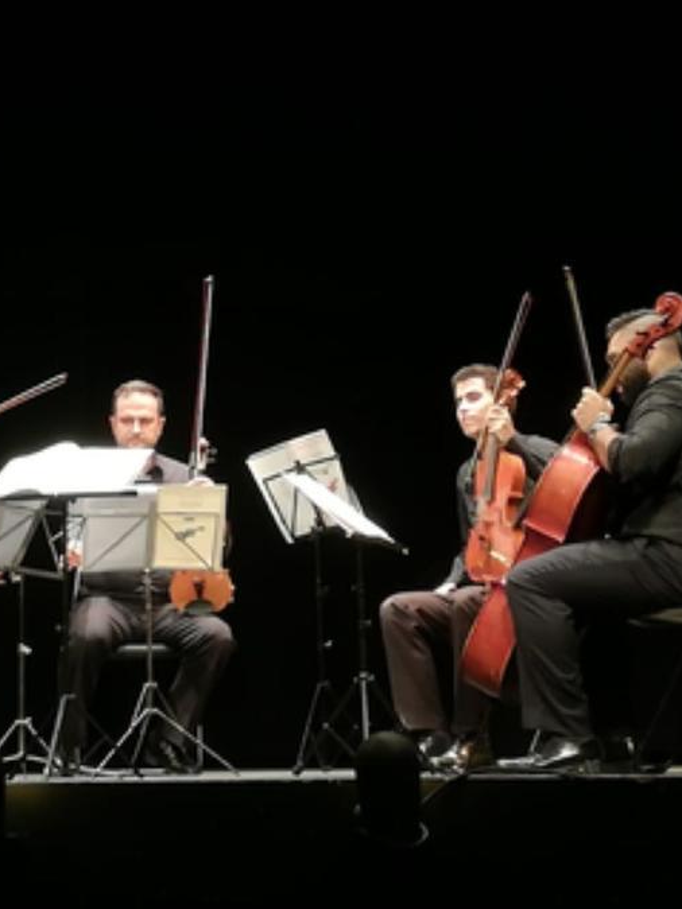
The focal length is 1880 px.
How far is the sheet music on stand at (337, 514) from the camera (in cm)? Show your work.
Opposite edges: (284, 475), (403, 549)
Actual size ≈ 39.6 cm
Size in pixels = √((403 − 284)² + (549 − 475)²) = 140 px
Depth = focal length × actual size ÷ size in pixels = 1880 × 39.6 ÷ 140 = 531.8 cm
